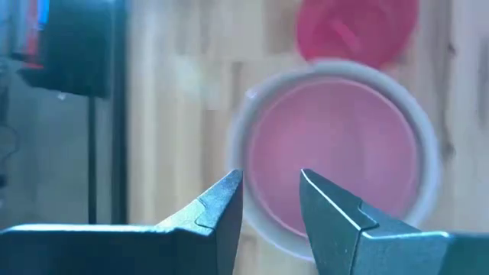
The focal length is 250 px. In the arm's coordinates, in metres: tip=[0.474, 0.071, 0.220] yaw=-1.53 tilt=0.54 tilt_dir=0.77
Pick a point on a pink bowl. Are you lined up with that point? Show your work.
Pink bowl: pixel (335, 153)
Spot straight below the gripper: (319, 162)
Gap right in the picture ≈ 0.022 m
Gap up in the picture ≈ 0.012 m
Picture right, in the arm's axes = (cos(yaw), sin(yaw)) = (cos(-1.53), sin(-1.53)) = (0.041, -0.999)
Picture up, in the arm's axes = (-sin(yaw), cos(yaw)) = (0.999, 0.041)
Move = gap right * picture right + gap up * picture up = 0.022 * (0.041, -0.999) + 0.012 * (0.999, 0.041) = (0.013, -0.021) m
New position = tip + move = (0.474, 0.071) + (0.013, -0.021) = (0.487, 0.050) m
Length of the move = sqrt(0.013^2 + (-0.021)^2) = 0.025 m
Lined up (within 0.02 m)? 0.025 >= 0.02, so no
